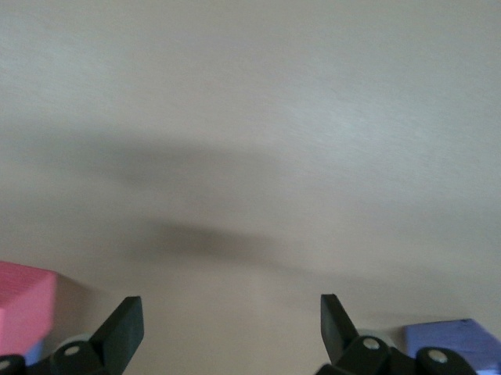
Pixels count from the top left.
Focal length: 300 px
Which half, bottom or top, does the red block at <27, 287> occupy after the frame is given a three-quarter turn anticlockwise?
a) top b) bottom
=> a)
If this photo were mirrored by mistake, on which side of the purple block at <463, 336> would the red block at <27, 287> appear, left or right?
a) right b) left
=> a)
